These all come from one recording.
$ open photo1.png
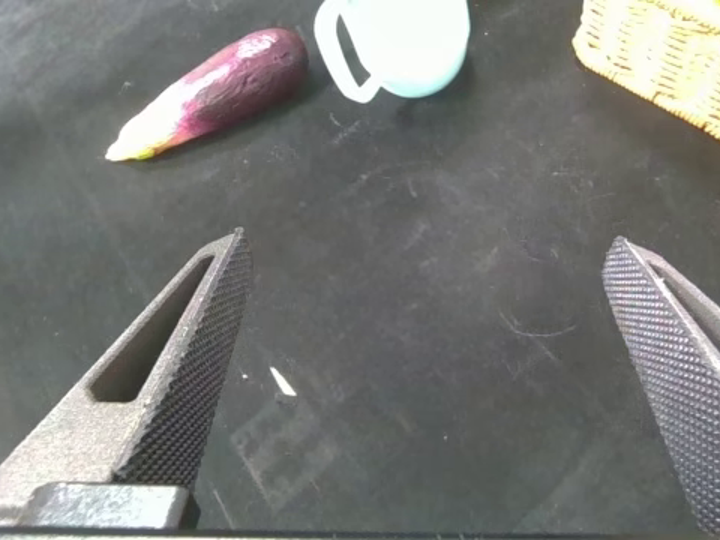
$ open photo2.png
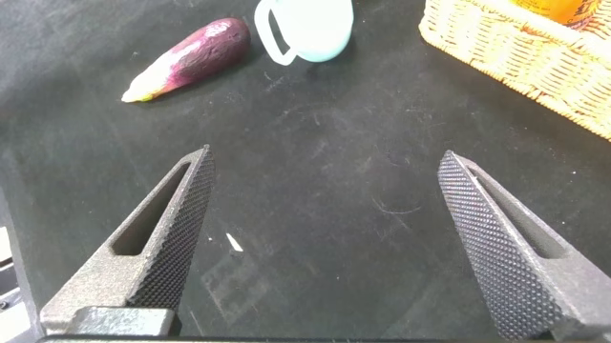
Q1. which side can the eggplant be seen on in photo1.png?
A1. left

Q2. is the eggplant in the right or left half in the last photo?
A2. left

